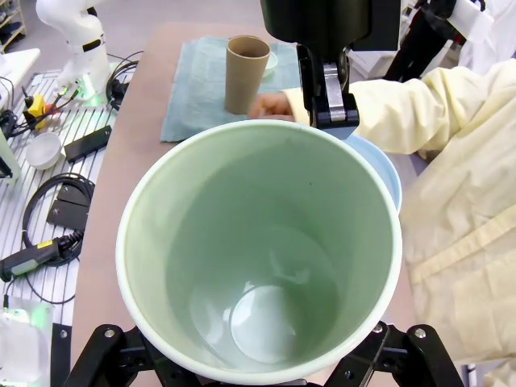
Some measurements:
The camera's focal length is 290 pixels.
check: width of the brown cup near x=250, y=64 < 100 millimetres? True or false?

true

